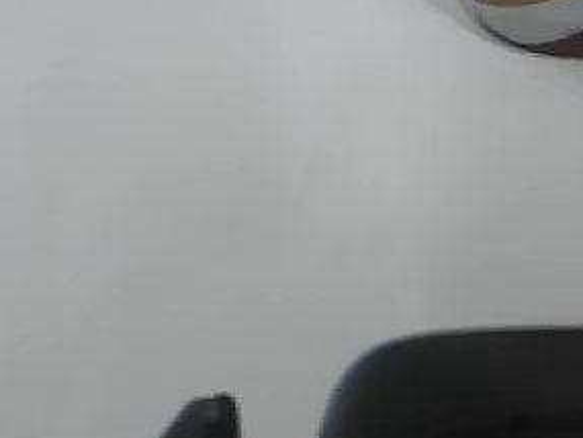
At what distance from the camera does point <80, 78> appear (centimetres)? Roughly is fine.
Depth: 27cm.
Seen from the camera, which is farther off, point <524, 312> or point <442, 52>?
Point <442, 52> is further away.
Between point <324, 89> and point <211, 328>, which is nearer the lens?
Point <211, 328> is closer.
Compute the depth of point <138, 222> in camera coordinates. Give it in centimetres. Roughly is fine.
Approximately 22cm.
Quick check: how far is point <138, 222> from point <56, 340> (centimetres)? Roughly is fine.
Approximately 4cm.
